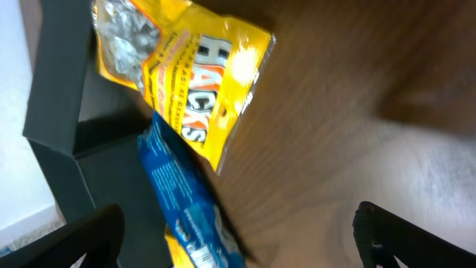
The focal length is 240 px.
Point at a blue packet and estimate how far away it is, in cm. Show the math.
Pixel: (190, 209)
Opposite edges: (162, 209), (205, 187)
Size in pixels = sqrt((205 - 162)^2 + (209 - 187)^2) = 48 px
True size ≈ 4.3 cm
Distance = focal length * true size / size in pixels = 240 * 4.3 / 48 = 21.5 cm
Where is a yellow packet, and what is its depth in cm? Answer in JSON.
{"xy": [186, 54], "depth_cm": 14.9}
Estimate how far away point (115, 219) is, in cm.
9.1
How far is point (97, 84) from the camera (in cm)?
30.7
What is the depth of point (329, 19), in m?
0.12
